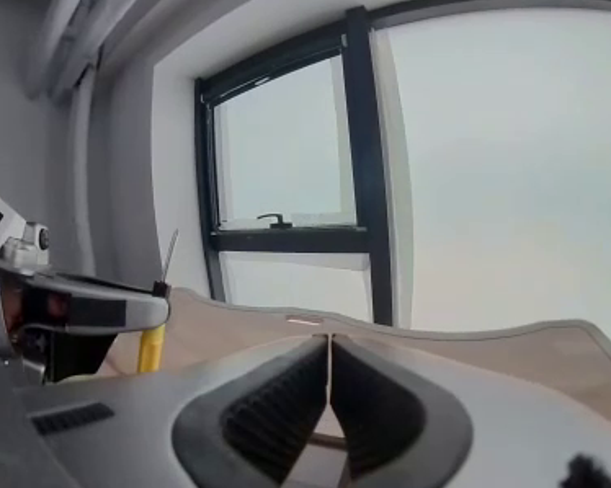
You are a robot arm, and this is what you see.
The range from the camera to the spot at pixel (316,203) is 1043 mm.
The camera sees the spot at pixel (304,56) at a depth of 871 mm.
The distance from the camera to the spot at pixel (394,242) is 845 mm.
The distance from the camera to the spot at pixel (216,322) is 693 mm.
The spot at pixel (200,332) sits 636 mm from the camera.
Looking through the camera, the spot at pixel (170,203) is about 1126 mm away.
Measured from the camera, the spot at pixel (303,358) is 95 mm away.
